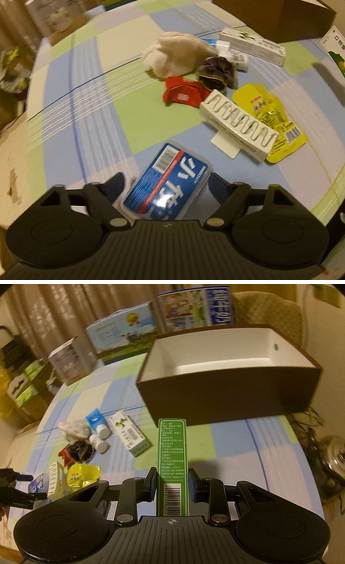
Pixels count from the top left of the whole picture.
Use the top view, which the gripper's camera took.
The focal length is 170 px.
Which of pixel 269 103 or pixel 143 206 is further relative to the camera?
pixel 269 103

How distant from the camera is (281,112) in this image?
192mm

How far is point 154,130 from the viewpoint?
0.207m

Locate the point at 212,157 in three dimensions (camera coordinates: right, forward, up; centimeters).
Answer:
(4.6, 18.6, -2.0)

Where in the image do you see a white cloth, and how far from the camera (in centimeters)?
[178, 52], 19.9 centimeters

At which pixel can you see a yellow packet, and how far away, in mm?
(269, 114), 176 mm

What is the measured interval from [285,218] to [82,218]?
0.292 feet

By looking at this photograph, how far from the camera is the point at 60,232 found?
0.046 meters

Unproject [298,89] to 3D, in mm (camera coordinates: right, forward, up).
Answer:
(216, 211, 84)

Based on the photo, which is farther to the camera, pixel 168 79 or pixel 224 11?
pixel 224 11

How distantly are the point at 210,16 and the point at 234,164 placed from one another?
1.181 ft

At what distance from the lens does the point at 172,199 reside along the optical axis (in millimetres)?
141

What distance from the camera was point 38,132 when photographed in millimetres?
229

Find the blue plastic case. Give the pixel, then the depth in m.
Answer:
(167,183), 0.147 m

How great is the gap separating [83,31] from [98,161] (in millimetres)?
407

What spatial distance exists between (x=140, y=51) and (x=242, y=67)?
186 mm

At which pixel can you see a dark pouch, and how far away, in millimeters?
(216, 70), 189 millimeters

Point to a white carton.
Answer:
(251,44)

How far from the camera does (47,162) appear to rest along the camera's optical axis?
0.669 ft

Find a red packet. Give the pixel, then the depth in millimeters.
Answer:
(183, 94), 206 millimeters

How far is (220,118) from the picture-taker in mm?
155

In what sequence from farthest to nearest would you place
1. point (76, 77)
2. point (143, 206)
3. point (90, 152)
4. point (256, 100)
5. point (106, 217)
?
1. point (76, 77)
2. point (90, 152)
3. point (256, 100)
4. point (143, 206)
5. point (106, 217)

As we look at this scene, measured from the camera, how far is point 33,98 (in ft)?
0.876
